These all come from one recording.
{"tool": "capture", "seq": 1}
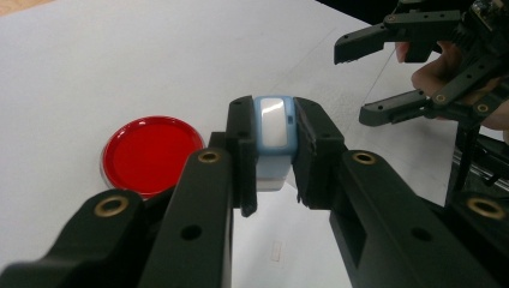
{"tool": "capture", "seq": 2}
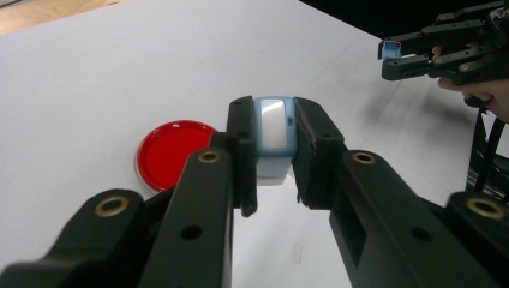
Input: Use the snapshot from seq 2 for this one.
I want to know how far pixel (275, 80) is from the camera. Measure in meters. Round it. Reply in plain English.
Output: The depth is 0.32 m.
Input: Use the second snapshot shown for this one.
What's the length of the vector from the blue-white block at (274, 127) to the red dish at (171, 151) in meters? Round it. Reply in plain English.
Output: That's roughly 0.14 m.
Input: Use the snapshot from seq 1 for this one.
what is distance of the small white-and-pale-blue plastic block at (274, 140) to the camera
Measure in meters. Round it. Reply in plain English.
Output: I'd say 0.10 m.
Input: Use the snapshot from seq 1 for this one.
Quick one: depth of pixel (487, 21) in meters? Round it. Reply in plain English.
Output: About 0.17 m from the camera.
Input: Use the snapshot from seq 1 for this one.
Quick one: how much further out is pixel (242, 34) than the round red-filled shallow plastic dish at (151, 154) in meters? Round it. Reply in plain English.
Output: Roughly 0.14 m farther from the camera.
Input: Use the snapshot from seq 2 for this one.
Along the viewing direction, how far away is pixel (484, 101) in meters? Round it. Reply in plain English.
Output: Roughly 0.28 m.
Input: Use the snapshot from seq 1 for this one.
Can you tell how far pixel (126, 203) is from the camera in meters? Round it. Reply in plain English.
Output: Depth: 0.06 m.
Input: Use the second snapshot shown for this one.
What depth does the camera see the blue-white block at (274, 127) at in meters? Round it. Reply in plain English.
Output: It's 0.10 m away.
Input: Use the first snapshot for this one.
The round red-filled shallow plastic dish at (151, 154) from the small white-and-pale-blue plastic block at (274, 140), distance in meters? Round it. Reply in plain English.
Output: About 0.14 m, straight-line.
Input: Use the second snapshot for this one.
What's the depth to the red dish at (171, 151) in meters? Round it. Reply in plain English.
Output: 0.22 m from the camera.
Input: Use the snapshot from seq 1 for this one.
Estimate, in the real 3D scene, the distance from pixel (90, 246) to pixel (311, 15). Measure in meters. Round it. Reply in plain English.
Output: Approximately 0.44 m.
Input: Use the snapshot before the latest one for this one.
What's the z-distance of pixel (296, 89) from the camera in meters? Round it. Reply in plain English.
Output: Pixel (296, 89) sits about 0.30 m away.
